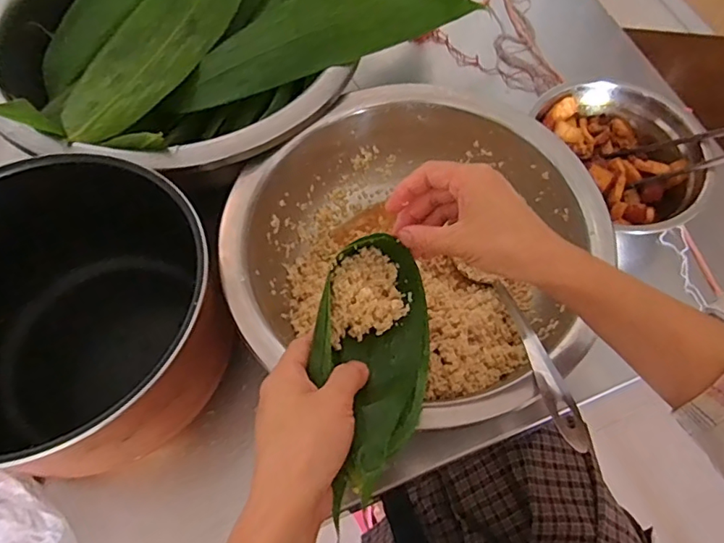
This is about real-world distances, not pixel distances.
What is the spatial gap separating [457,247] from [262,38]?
0.32 m

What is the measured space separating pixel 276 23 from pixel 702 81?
3.130 feet

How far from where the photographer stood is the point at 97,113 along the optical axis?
0.50 meters

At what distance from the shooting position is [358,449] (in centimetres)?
30.2

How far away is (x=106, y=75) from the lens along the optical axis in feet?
1.73

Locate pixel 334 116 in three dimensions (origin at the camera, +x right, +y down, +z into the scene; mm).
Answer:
(-24, -149, 515)

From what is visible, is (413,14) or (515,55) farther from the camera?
(515,55)

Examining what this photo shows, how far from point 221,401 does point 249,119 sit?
0.27m

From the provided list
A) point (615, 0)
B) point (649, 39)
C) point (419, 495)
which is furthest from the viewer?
point (615, 0)

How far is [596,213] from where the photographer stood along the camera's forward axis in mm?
452

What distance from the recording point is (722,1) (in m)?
1.37

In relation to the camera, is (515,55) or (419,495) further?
(515,55)

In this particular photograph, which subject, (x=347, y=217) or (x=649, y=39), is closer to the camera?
(x=347, y=217)

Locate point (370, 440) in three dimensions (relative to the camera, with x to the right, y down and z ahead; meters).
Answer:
(0.006, 0.095, 0.305)

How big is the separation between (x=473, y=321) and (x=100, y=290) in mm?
342

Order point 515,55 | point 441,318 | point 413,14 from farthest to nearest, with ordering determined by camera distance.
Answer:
point 515,55
point 413,14
point 441,318

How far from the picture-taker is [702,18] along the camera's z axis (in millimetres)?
1443

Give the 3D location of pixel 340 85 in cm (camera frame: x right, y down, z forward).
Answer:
(-1.8, -18.0, 51.6)

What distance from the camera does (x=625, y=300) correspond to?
12.54 inches

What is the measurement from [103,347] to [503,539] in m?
0.42

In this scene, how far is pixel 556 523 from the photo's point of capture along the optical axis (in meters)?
0.49

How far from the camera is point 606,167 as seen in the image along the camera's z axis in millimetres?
533

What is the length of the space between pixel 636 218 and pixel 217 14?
485 mm
